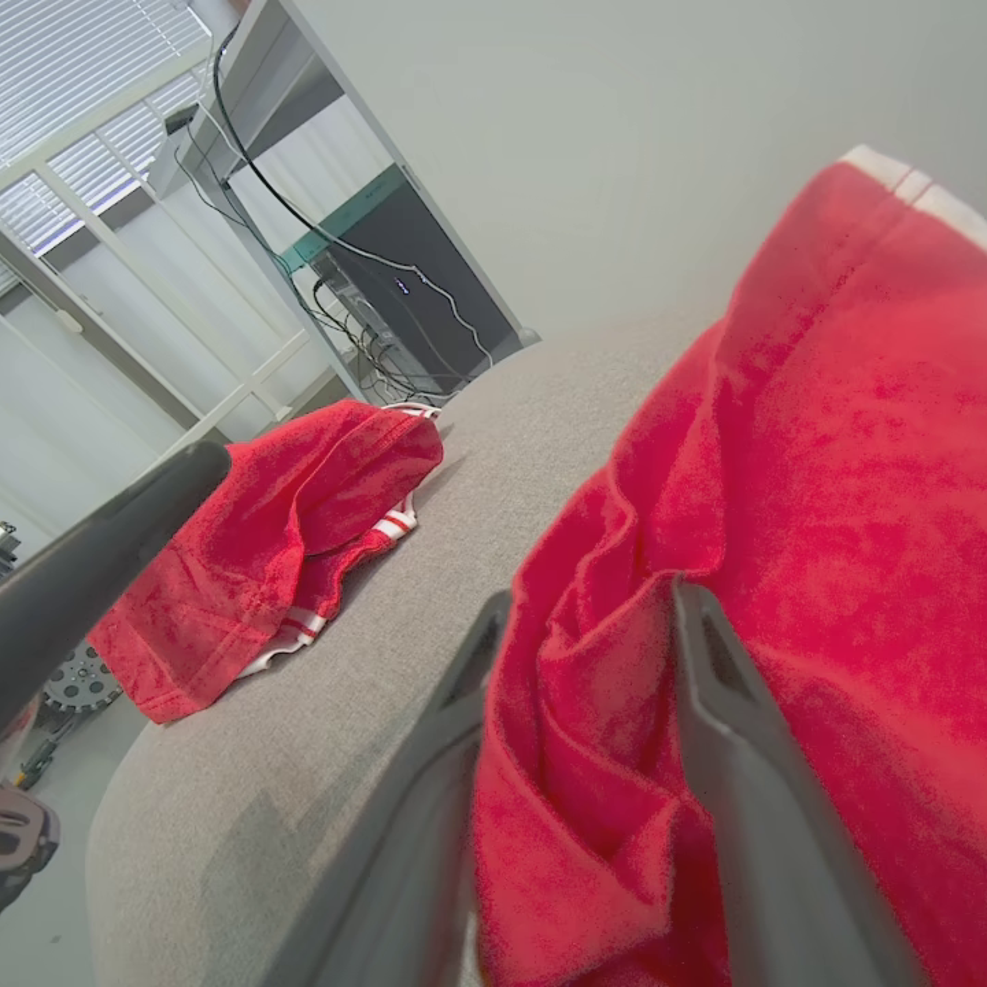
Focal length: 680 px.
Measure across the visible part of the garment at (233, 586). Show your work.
Physical size ≈ 23.3 cm
Edges: (134, 702), (389, 408)
Size in pixels = sqrt((389 - 134)^2 + (702 - 408)^2) = 389 px
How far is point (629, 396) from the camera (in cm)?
34.4
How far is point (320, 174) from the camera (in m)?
2.772
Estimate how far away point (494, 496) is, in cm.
34.3
